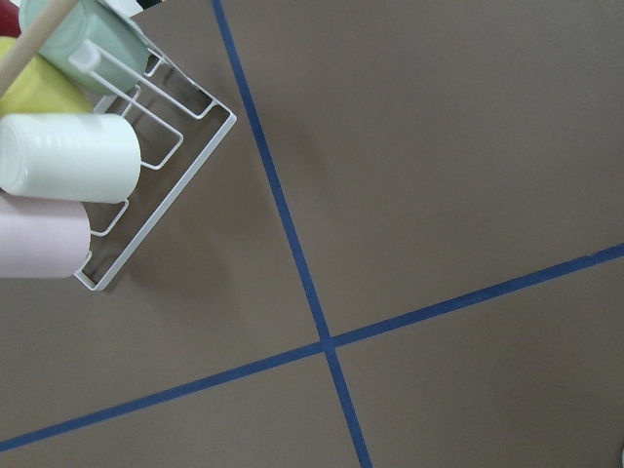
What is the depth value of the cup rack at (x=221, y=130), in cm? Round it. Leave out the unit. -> 44
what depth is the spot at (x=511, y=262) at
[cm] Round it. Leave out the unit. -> 39
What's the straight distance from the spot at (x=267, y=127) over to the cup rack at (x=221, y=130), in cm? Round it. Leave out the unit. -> 5
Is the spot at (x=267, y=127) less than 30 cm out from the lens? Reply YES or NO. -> NO
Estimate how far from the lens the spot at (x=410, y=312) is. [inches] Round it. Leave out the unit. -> 16
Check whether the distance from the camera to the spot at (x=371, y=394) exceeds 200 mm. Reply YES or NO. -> YES
